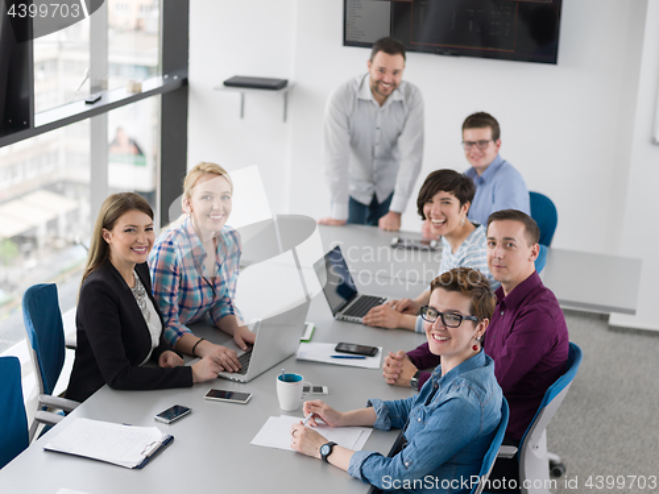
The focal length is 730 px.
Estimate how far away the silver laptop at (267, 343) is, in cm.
233.8
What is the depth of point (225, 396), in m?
2.168
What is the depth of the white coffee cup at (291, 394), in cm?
211.1
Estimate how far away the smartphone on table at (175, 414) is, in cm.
204.6
